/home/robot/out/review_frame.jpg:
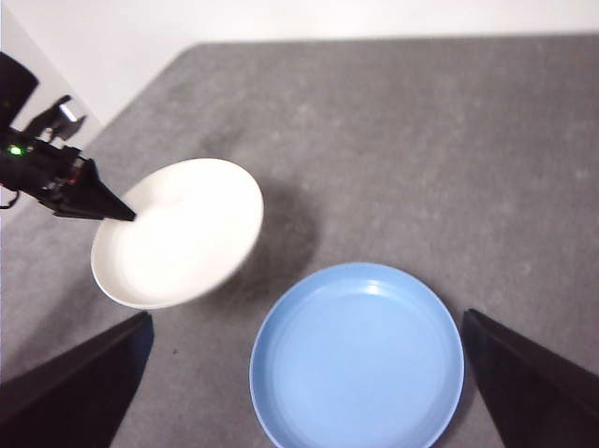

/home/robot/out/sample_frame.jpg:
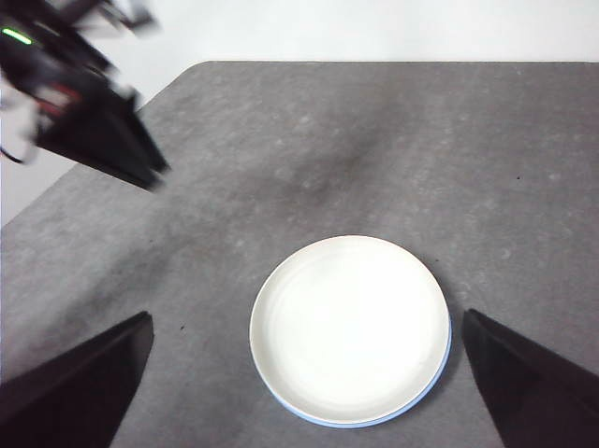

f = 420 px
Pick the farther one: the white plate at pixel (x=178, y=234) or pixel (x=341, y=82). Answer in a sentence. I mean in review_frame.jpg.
Looking at the white plate at pixel (x=178, y=234) and pixel (x=341, y=82), the one further back is pixel (x=341, y=82).
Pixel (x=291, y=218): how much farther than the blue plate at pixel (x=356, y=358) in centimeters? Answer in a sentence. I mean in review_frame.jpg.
The camera's distance to pixel (x=291, y=218) is greater than its distance to the blue plate at pixel (x=356, y=358) by 14.7 centimeters.
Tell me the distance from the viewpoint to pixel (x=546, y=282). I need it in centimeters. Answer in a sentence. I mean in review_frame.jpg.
By my estimate, pixel (x=546, y=282) is 40.6 centimeters from the camera.
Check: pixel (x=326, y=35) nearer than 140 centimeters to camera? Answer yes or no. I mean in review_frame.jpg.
yes
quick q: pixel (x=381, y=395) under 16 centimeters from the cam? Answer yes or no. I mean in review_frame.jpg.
no
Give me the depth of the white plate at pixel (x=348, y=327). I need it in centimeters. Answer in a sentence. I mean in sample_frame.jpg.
Seen from the camera, the white plate at pixel (x=348, y=327) lies at a depth of 45.3 centimeters.
